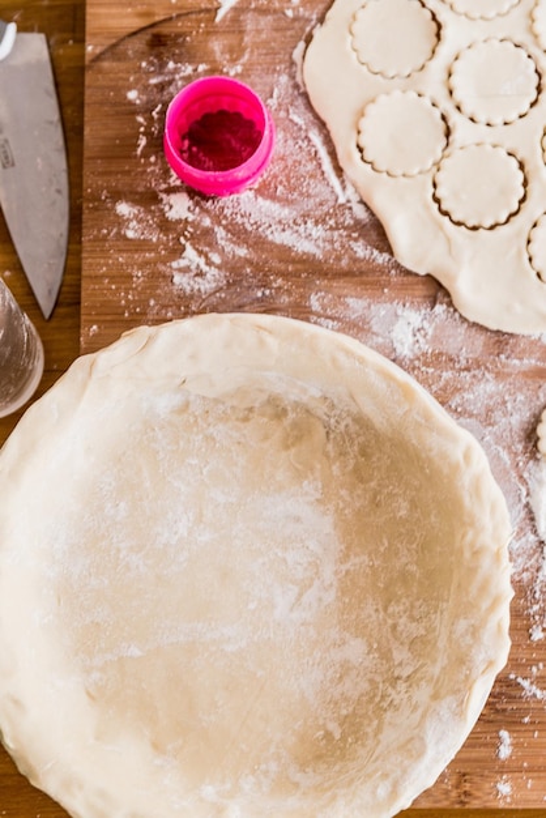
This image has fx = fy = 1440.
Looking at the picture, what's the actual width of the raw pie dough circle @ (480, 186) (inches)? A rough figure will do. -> 2 in
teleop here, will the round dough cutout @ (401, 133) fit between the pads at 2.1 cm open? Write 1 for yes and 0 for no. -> 0
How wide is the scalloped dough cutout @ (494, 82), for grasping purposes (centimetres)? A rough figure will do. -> 5 cm
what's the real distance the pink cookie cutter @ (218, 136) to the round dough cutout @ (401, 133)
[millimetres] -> 100 mm
